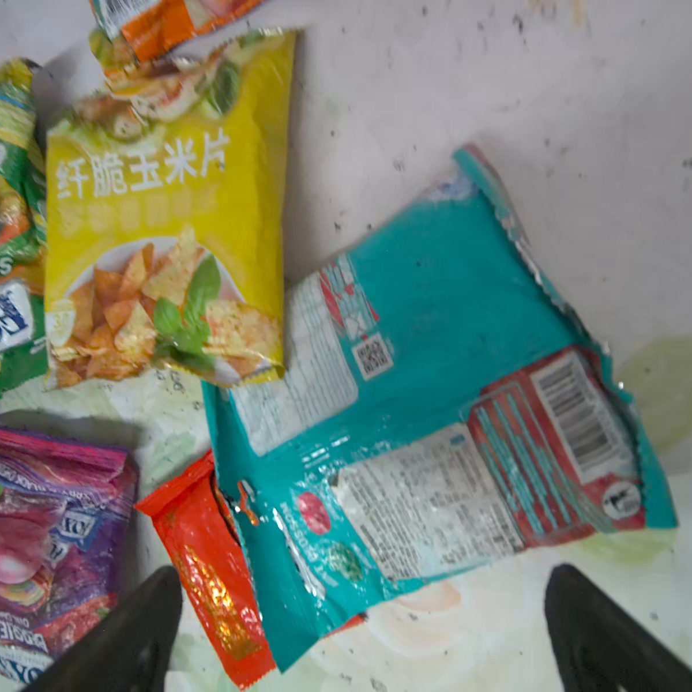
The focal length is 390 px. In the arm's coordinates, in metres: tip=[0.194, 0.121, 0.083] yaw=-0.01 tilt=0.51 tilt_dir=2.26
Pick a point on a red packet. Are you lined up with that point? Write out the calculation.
Red packet: at (213, 556)
Where the gripper would land: (412, 503)
Gap right in the image ~ -0.101 m
Gap up in the image ~ -0.044 m
Image right, in the arm's axes = (cos(yaw), sin(yaw)) = (cos(-0.01), sin(-0.01)) = (1.000, -0.010)
Image up, in the arm's axes = (-sin(yaw), cos(yaw)) = (0.010, 1.000)
Move = gap right * image right + gap up * image up = -0.101 * (1.000, -0.010) + (-0.044) * (0.010, 1.000) = (-0.101, -0.043) m
New position = tip + move = (0.194, 0.121) + (-0.101, -0.043) = (0.093, 0.078) m
Length of the move = sqrt((-0.101)**2 + (-0.043)**2) = 0.110 m
Lined up (within 0.02 m)? 0.110 >= 0.02, so no
